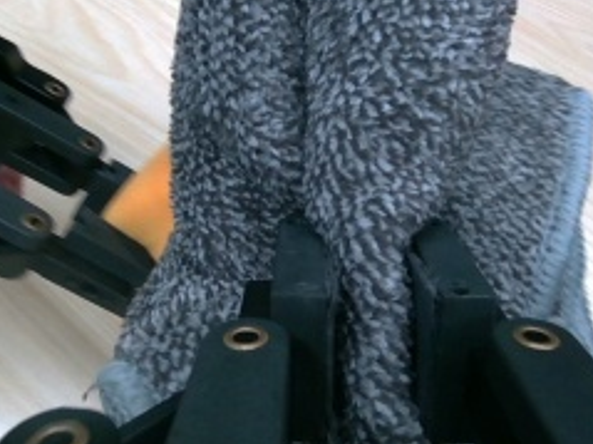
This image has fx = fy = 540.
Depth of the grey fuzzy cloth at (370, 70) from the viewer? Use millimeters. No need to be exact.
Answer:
It's 83 millimeters away.
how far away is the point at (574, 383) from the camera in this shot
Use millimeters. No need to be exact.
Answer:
Roughly 60 millimeters from the viewpoint.
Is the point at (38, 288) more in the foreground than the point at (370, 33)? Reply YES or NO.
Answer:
NO
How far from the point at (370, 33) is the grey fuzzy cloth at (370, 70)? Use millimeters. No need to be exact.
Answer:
approx 6 millimeters
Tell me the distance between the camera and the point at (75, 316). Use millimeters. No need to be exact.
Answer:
Maybe 225 millimeters.
